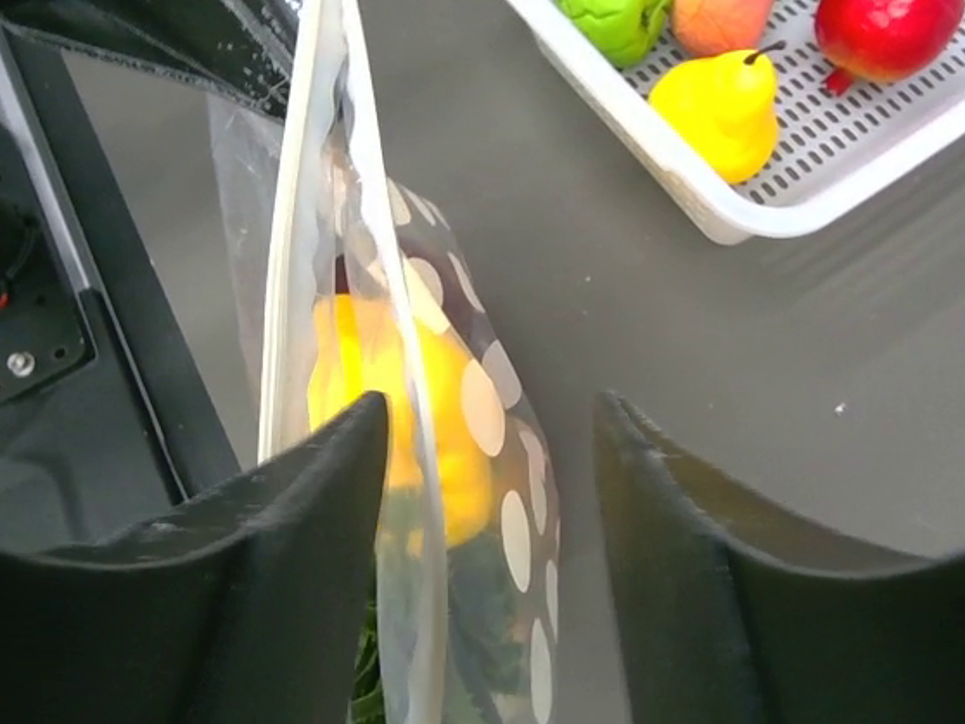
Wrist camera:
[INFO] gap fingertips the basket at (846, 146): 36.7 cm.
